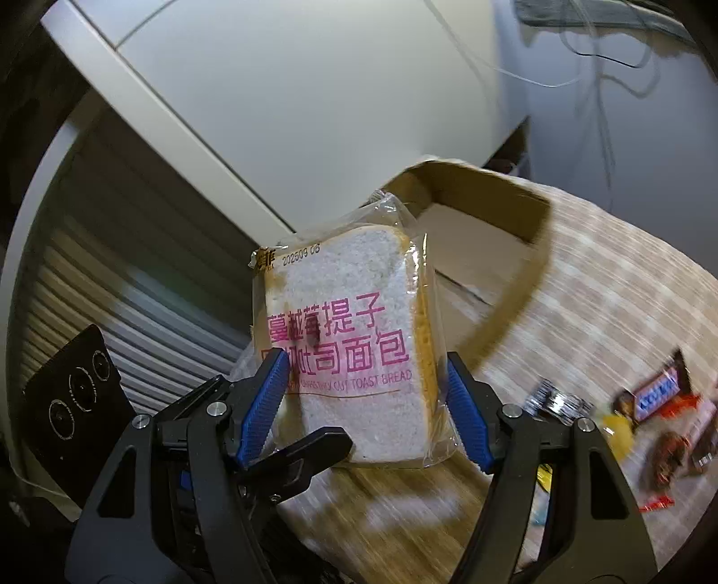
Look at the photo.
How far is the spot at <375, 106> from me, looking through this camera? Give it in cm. Somewhere near 31.8 cm.
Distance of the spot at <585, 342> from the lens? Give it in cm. The depth is 15.8 cm.
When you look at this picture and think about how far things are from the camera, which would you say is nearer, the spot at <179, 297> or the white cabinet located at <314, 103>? The white cabinet located at <314, 103>, by the look of it.
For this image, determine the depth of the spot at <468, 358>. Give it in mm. About 182 mm.
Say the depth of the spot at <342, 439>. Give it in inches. The spot at <342, 439> sits about 3.9 in away.
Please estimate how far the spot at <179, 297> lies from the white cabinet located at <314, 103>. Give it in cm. I get 38.0 cm.
